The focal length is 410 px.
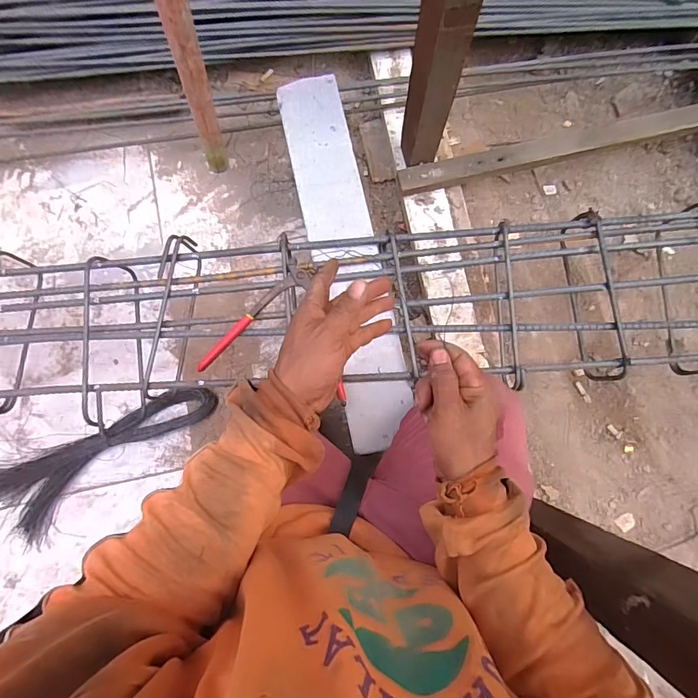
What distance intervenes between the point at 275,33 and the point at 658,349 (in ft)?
3.281

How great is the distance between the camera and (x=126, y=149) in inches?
34.72

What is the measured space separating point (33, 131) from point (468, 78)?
93.9cm

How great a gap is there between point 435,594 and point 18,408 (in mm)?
829

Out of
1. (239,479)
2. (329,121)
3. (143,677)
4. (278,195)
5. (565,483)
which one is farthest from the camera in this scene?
(278,195)

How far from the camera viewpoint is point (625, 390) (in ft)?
2.647

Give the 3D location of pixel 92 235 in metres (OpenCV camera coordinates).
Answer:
(-0.529, -0.233, 0.848)

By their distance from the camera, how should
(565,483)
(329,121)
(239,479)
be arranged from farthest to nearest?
(565,483), (329,121), (239,479)

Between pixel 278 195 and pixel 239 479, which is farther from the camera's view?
pixel 278 195

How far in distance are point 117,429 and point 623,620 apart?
77.8cm

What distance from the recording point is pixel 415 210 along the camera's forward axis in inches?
31.20

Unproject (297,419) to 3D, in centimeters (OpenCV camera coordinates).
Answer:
(-4.2, 5.8, 33.8)

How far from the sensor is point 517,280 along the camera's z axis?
842 mm

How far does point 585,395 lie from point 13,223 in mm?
1216

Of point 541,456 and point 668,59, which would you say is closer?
point 541,456

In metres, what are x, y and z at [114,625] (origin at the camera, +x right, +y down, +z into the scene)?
(-0.138, 0.163, 0.242)

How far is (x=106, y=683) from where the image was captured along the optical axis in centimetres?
18.5

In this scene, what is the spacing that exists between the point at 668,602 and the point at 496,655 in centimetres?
12.9

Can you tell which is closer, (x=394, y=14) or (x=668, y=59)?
(x=394, y=14)

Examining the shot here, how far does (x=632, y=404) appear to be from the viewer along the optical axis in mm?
803

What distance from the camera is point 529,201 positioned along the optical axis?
884 mm

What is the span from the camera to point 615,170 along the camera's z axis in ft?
2.949

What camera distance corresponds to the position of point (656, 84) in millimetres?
919
